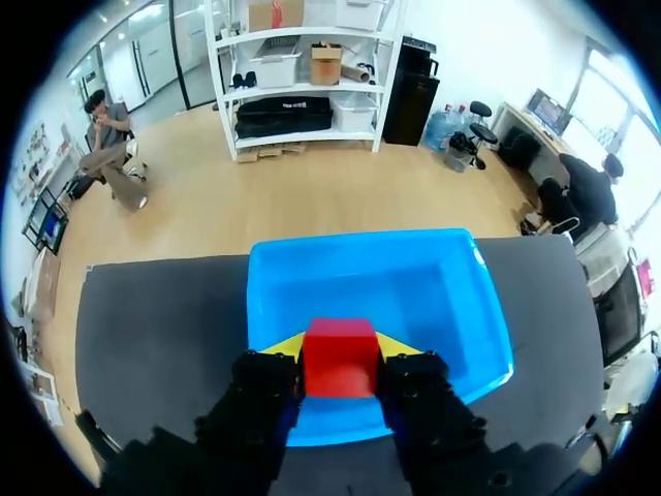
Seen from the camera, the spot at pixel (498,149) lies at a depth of 190 cm.
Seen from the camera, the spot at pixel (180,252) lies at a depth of 100 cm.
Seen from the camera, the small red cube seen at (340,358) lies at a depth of 9 cm.
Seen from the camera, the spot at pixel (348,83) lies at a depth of 105 cm.
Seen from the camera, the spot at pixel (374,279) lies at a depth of 25 cm.
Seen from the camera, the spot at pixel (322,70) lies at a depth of 92 cm.
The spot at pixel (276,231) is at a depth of 112 cm.
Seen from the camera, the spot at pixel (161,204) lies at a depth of 116 cm.
